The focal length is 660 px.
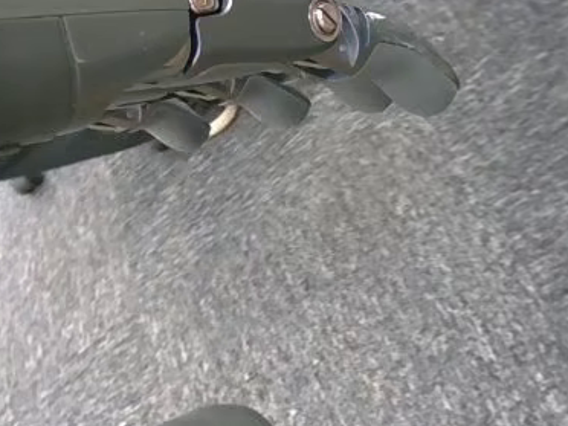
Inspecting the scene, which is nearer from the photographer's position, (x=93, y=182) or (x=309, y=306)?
(x=309, y=306)

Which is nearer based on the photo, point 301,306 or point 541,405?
point 541,405

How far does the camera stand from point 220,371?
0.800 m

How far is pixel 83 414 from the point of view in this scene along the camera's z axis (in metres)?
0.885

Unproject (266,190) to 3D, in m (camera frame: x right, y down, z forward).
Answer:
(-0.024, -0.030, 0.899)

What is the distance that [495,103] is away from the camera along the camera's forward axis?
2.549 ft

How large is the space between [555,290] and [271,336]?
0.322 m

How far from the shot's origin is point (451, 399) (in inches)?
25.32

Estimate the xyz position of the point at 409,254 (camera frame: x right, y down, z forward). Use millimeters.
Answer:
(140, 47, 742)

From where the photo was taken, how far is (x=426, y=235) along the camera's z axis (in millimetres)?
742

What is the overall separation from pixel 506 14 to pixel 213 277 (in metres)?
0.493

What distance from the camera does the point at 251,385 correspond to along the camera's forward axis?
768 millimetres

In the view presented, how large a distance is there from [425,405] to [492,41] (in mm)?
446

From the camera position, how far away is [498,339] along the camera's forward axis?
0.647 m

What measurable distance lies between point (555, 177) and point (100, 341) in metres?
0.633

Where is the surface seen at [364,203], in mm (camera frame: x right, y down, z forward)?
(97, -10, 807)

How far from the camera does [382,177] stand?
81.1cm

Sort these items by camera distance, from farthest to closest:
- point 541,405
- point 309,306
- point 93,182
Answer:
point 93,182
point 309,306
point 541,405

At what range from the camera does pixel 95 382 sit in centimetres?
90.0

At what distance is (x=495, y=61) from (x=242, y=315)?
1.421 ft

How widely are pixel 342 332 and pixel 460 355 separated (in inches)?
5.42

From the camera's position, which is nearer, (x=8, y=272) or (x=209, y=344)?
(x=209, y=344)

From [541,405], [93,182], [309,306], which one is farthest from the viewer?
[93,182]
